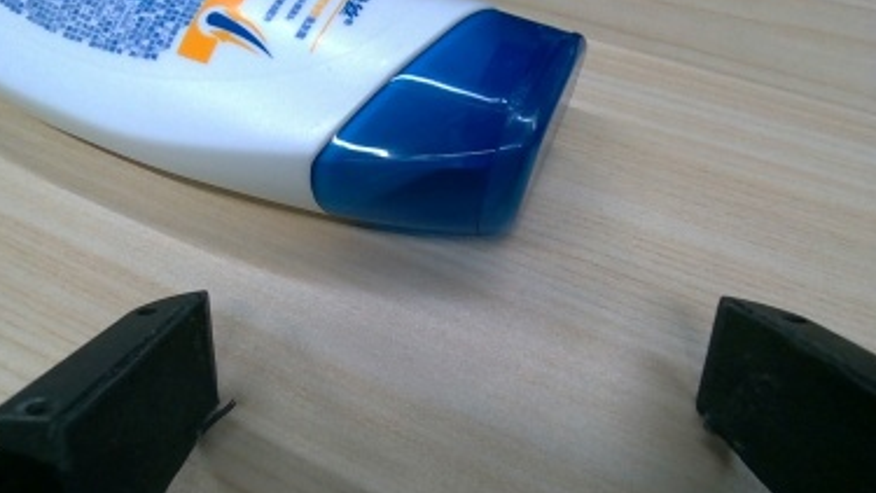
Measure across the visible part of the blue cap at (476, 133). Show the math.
Physical span ≈ 3.1 cm
Opposite edges: (379, 91), (535, 160)
Span in the image = sqrt((535 - 379)^2 + (160 - 91)^2) = 171 px
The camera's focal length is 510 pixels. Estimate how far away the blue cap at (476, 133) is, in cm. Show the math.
Depth = focal length * physical span / span in the image = 510 * 3.1 / 171 = 9.2 cm
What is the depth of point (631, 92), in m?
0.136
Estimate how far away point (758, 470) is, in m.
0.072
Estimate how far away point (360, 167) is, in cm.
9.4
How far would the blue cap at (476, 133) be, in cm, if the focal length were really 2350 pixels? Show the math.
Depth = focal length * physical span / span in the image = 2350 * 3.1 / 171 = 42.6 cm
